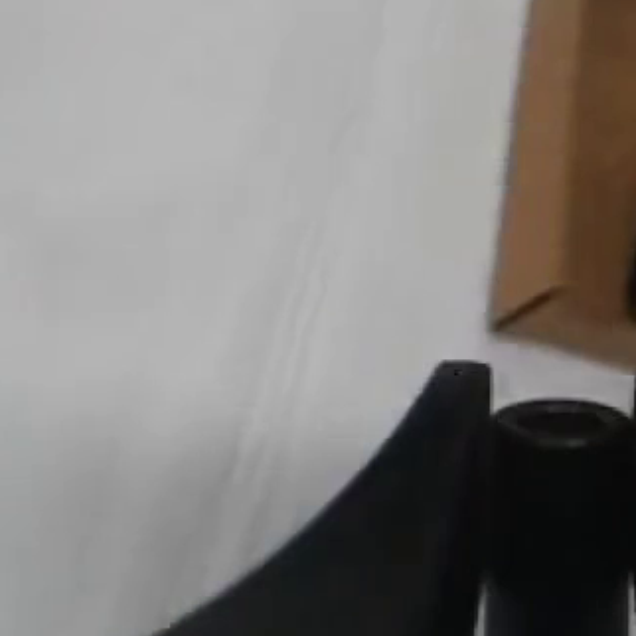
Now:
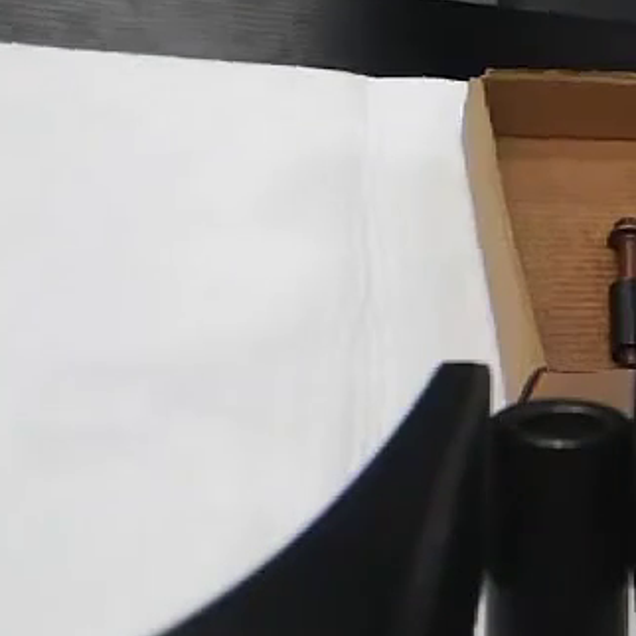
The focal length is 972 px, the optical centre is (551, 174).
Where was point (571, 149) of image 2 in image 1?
out of view
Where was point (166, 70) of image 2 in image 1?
out of view
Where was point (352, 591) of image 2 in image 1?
on the gripper
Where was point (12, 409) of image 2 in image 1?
out of view
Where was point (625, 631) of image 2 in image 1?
on the gripper
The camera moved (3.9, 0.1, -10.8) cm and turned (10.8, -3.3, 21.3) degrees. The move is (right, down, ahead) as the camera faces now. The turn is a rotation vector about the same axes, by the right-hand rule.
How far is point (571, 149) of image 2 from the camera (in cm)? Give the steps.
Match in image 1: out of view, so can't triangulate
Depth by eye: about 48.3 cm
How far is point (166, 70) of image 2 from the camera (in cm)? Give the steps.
Match in image 1: out of view, so can't triangulate
Depth by eye: about 45.1 cm
